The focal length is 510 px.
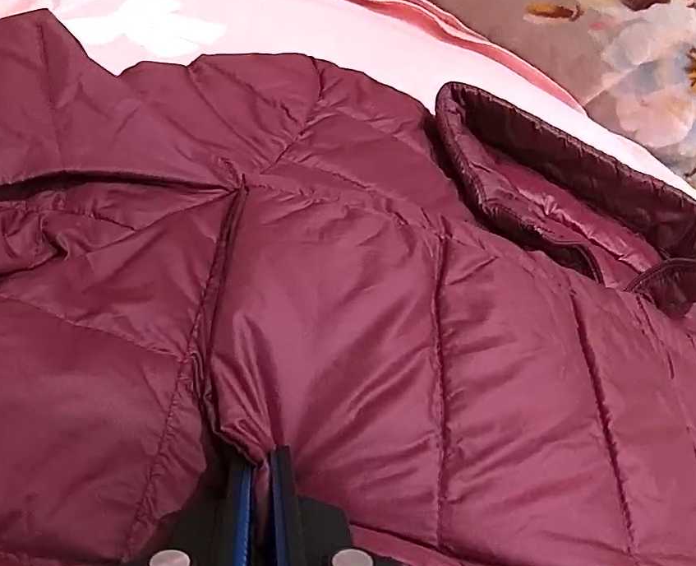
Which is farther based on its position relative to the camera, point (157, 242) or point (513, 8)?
point (513, 8)

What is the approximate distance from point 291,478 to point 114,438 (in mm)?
39

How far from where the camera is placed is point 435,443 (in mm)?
114

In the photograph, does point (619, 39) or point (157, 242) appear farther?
point (619, 39)

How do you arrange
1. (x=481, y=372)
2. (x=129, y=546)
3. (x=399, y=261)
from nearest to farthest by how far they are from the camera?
(x=129, y=546) → (x=481, y=372) → (x=399, y=261)

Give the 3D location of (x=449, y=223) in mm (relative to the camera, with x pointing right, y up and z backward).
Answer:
(39, 23, -191)

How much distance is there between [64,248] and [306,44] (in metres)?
0.276

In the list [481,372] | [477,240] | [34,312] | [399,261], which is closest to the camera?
[34,312]

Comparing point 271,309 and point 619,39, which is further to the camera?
point 619,39

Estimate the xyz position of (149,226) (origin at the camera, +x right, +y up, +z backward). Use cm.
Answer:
(-5.8, 1.8, -14.1)

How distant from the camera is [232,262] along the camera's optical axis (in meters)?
0.138

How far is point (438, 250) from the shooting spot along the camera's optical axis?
0.169 meters

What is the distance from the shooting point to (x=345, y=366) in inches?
4.80

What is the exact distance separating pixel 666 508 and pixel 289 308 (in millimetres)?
133

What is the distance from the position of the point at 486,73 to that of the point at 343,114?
253 mm

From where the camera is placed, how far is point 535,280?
18.1 cm

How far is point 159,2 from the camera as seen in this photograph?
1.058ft

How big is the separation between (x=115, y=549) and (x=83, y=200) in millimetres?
103

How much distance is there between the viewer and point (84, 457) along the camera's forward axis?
89mm

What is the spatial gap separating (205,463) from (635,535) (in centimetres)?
12.0

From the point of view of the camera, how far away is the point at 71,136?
146 millimetres

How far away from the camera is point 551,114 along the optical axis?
0.416m

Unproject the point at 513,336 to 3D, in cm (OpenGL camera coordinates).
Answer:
(5.2, -1.5, -15.1)
